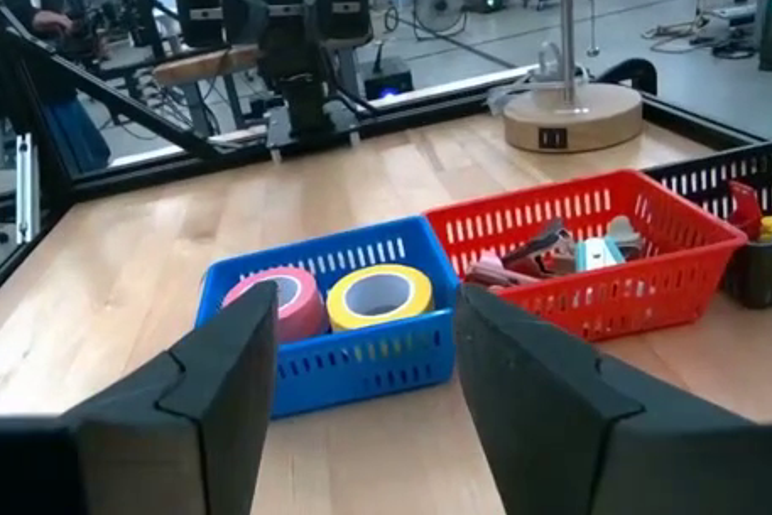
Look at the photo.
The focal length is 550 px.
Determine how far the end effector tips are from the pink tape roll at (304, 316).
21.9 centimeters
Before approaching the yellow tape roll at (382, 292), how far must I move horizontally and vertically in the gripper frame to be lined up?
right 2.7 centimeters and down 10.2 centimeters
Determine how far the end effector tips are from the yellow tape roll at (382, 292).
22.0 centimeters
